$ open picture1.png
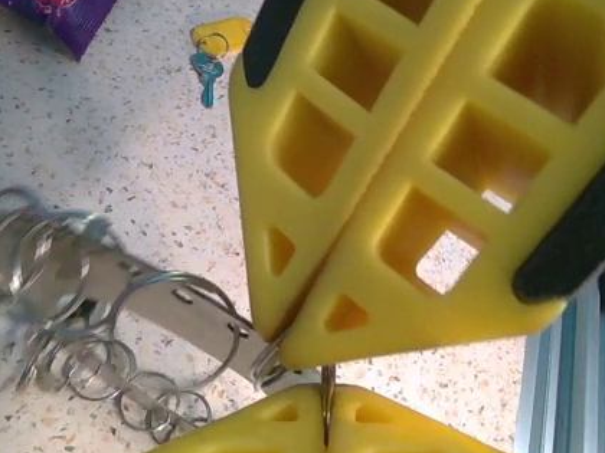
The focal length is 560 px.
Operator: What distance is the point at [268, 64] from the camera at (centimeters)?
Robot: ~7.1cm
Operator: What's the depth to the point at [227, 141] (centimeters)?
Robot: ~29.8cm
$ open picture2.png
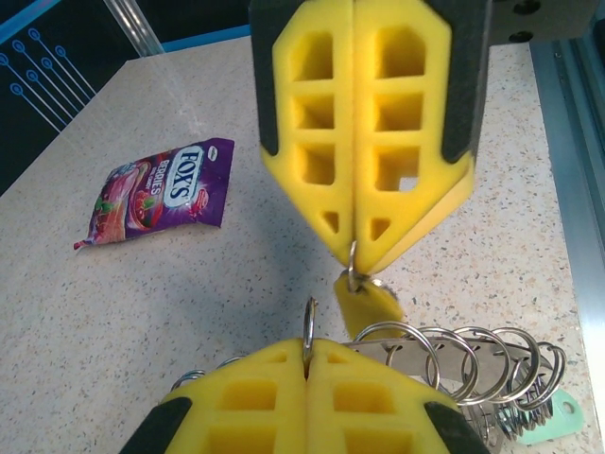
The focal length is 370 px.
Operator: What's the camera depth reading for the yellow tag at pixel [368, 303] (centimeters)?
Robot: ~10.9cm
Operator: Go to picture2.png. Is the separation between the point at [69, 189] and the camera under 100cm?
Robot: yes
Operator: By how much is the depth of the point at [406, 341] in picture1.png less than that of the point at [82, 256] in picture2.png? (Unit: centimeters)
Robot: 33.6cm
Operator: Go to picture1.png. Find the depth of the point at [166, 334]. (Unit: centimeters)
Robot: ~23.3cm
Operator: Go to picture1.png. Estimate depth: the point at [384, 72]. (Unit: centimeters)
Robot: ~6.8cm
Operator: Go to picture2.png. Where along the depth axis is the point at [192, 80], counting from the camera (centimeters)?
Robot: ~59.8cm
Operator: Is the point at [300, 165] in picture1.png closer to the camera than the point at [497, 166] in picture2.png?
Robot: yes
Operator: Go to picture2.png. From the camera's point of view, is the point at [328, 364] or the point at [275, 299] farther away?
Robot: the point at [275, 299]
